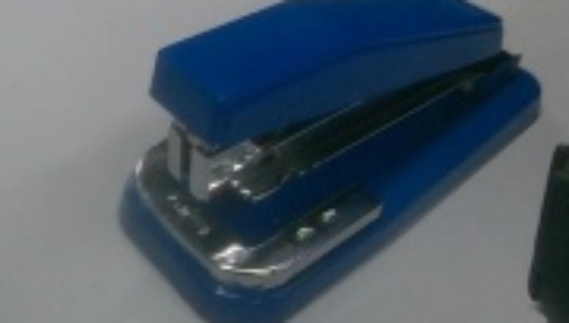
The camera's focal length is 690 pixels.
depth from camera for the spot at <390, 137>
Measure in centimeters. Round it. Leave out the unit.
20
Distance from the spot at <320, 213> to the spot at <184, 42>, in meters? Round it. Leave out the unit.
0.06
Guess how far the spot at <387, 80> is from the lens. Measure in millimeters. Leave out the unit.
179
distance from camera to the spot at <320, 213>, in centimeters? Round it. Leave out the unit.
17
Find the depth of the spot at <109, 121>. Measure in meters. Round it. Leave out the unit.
0.21
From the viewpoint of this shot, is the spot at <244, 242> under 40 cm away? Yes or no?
yes
